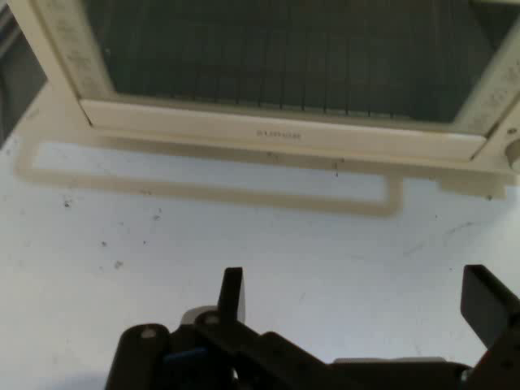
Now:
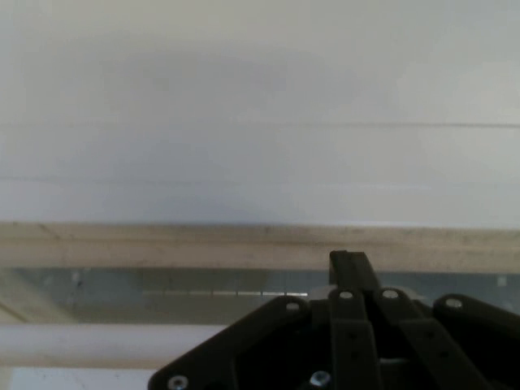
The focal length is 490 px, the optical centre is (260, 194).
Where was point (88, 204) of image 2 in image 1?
out of view
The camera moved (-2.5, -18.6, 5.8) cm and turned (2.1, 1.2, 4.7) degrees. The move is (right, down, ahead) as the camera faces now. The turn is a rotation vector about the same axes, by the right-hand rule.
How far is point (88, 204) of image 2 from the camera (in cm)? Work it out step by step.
In image 1: out of view, so can't triangulate
Depth by eye ≈ 24.5 cm
